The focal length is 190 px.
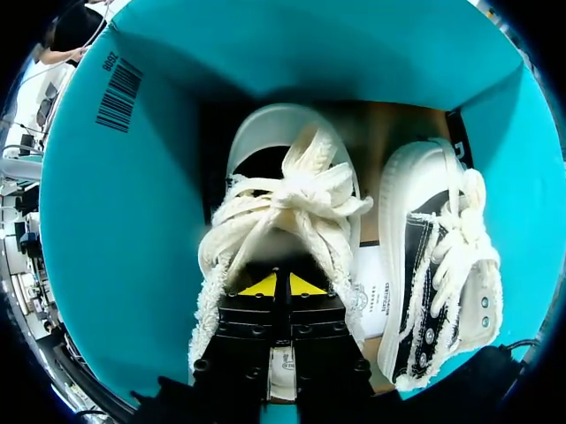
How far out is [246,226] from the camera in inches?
3.37

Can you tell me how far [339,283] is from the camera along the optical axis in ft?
0.28

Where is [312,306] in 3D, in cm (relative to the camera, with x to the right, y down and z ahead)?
(1.3, 4.3, 7.4)

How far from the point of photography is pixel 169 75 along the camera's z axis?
0.08m

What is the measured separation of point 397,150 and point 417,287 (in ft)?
0.36

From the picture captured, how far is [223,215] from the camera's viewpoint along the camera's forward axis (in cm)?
9.0

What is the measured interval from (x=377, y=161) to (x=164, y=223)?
17.1cm

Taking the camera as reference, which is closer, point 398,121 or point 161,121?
point 161,121

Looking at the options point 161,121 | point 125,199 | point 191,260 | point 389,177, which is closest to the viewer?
point 125,199

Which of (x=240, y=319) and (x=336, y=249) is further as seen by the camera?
(x=336, y=249)

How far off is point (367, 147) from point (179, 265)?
0.17 metres

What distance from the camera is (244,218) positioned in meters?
0.09

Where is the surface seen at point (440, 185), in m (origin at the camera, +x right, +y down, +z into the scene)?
(0.107, -0.016, 0.093)

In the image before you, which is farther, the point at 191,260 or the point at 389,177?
the point at 389,177

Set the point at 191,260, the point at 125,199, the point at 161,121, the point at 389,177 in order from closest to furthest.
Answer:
the point at 125,199
the point at 161,121
the point at 191,260
the point at 389,177

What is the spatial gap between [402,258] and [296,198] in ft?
0.32

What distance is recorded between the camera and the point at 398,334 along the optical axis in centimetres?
11.3

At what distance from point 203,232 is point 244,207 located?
2.21 inches

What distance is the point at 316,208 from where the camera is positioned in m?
0.09

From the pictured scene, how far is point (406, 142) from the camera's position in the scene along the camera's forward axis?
0.14 m

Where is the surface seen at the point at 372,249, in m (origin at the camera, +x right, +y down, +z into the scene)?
(0.082, 0.037, 0.157)

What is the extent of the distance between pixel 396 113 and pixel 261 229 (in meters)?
0.17

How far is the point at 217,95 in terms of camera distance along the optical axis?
12.7 centimetres
